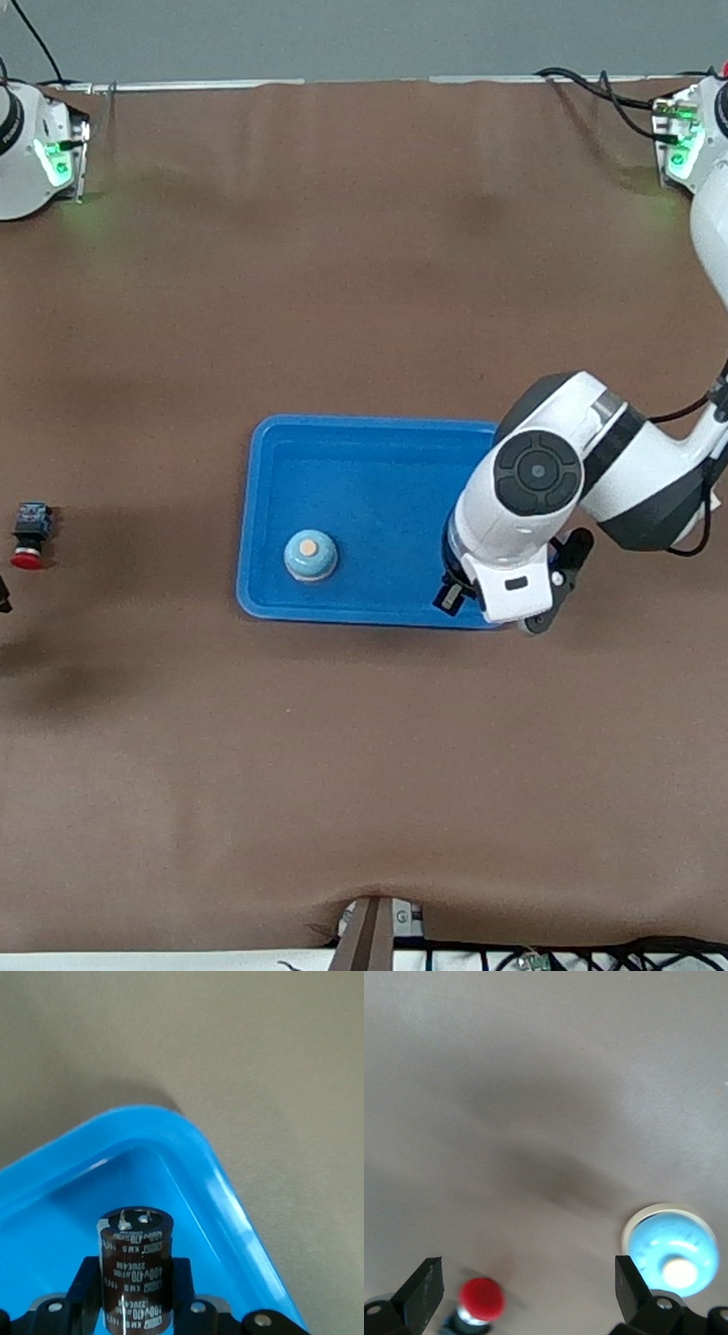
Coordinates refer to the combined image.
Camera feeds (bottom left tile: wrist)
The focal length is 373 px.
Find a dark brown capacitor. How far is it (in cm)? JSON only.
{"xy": [135, 1272], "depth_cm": 13.9}
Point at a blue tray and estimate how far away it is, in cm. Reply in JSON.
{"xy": [165, 1133], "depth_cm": 16.1}
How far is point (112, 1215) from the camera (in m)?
0.154
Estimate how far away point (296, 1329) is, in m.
0.106
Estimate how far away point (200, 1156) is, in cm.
16.3
